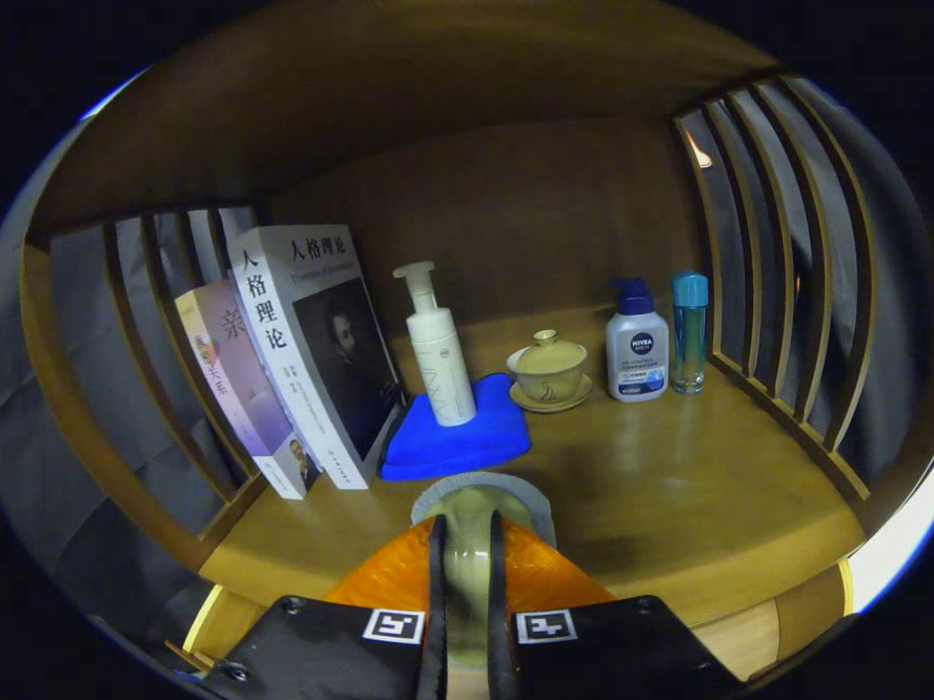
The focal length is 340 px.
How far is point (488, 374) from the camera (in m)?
0.420
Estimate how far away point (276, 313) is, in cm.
21.6
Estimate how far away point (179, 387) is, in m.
0.579
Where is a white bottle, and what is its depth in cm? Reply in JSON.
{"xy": [636, 329], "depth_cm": 28.5}
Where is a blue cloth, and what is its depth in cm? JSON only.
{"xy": [430, 452], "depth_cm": 29.1}
